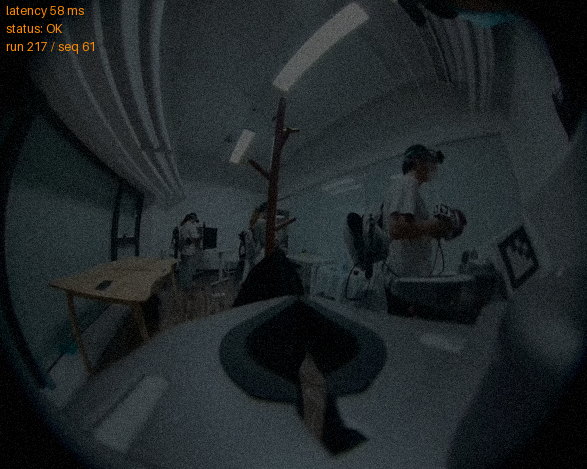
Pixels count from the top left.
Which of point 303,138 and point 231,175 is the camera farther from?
Point 231,175
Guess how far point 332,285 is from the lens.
1.60 m
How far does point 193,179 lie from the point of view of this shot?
3.51 m
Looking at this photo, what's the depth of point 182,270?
2.41 m
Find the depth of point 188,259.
2.42 m
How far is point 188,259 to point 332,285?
2.77 m
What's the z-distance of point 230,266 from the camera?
4.06 m
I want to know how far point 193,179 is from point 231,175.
1.23 m
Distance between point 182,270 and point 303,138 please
4.20 m
